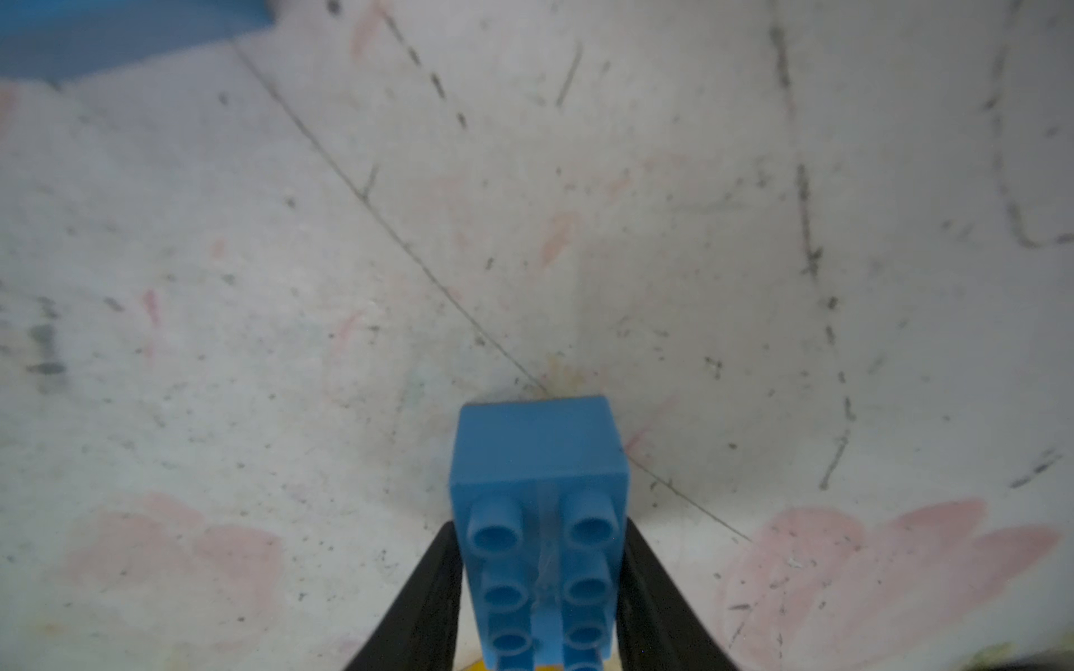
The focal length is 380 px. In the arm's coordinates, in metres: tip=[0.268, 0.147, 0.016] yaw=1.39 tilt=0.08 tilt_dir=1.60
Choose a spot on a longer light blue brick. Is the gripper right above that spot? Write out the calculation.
Longer light blue brick: at (541, 464)
Going straight down, the gripper lands at: (534, 543)
Offset right in the image ≈ 0.001 m
Offset up in the image ≈ 0.036 m
Image right, in the arm's axes = (cos(yaw), sin(yaw)) = (cos(1.39), sin(1.39)) = (0.180, 0.984)
Image up, in the arm's axes = (-sin(yaw), cos(yaw)) = (-0.984, 0.180)
Move = offset right × image right + offset up × image up = 0.001 × (0.180, 0.984) + 0.036 × (-0.984, 0.180) = (-0.035, 0.007) m
Goal = tip + move = (0.268, 0.147) + (-0.035, 0.007) = (0.233, 0.154) m
Length of the move = √((-0.035)² + 0.007²) = 0.036 m
Lined up (within 0.02 m)? 0.036 ≥ 0.02, so no
